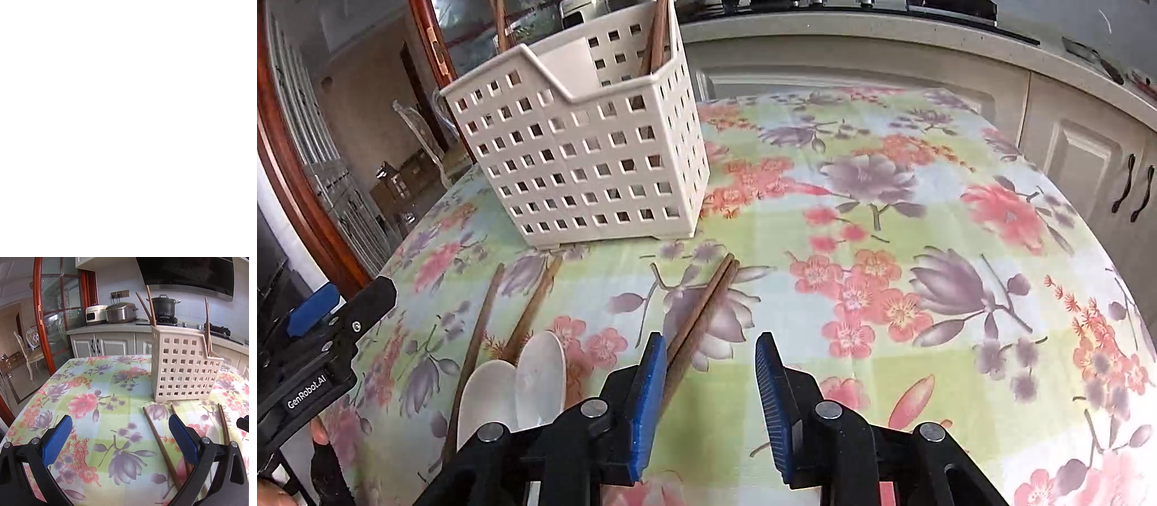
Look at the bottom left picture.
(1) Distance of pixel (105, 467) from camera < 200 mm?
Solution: Yes
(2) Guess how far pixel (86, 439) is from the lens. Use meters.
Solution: 0.18 m or so.
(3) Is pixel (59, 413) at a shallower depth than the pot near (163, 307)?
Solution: Yes
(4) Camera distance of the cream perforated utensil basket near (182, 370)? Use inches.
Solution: Roughly 8 in from the viewpoint.
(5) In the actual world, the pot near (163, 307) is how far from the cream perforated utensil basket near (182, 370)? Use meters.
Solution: My estimate is 0.81 m.
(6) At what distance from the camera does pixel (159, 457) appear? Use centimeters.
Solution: Roughly 14 cm from the viewpoint.
